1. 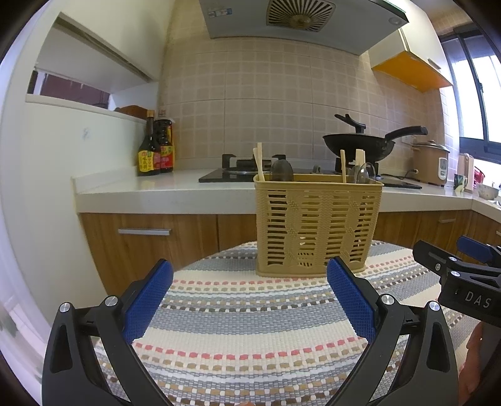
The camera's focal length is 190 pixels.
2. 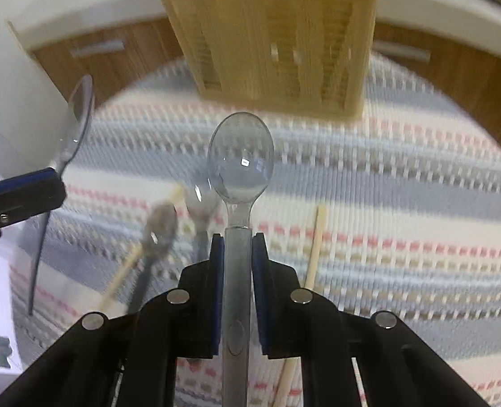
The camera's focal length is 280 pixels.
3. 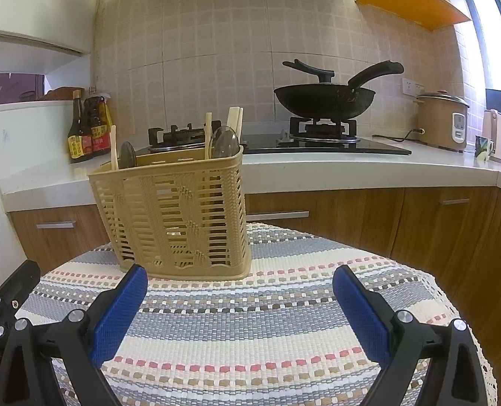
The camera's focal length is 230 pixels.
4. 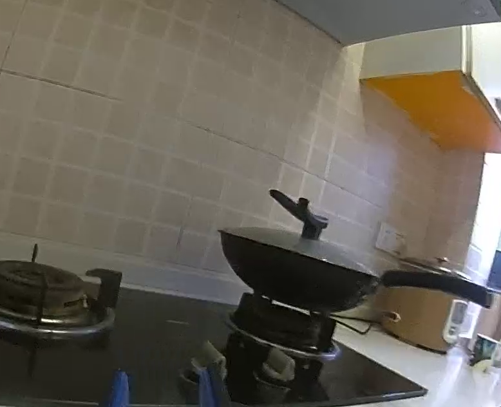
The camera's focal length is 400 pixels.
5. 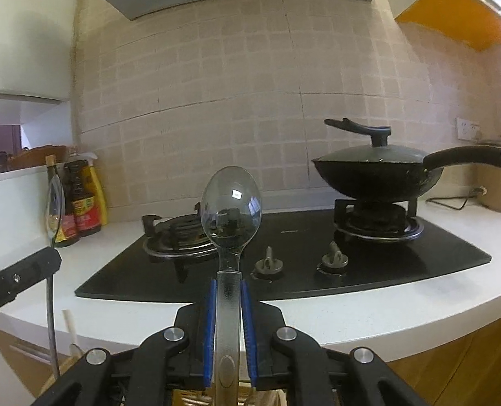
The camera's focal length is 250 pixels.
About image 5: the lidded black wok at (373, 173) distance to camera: 40.1 centimeters
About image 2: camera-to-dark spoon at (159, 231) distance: 24.1 centimeters
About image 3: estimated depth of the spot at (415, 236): 45.3 centimeters
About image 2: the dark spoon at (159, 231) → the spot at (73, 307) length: 12.4 centimeters
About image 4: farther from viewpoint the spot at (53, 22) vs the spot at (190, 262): The spot at (190, 262)
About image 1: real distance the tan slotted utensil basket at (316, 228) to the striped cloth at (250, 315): 14.3 centimeters
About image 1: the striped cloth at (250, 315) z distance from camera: 20.8 centimeters
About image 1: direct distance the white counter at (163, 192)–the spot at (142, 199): 5.6 centimeters
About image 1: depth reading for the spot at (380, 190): 22.9 centimeters
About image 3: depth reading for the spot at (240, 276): 26.5 centimeters
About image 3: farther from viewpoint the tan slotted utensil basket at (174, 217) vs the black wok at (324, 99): The black wok
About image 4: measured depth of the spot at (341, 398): 44.3 centimeters
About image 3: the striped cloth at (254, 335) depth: 18.8 centimeters
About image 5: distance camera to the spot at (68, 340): 22.8 centimeters
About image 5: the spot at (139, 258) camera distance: 45.3 centimeters
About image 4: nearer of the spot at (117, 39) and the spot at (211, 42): The spot at (117, 39)
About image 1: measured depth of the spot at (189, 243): 41.3 centimeters
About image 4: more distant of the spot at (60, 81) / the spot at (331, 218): The spot at (331, 218)
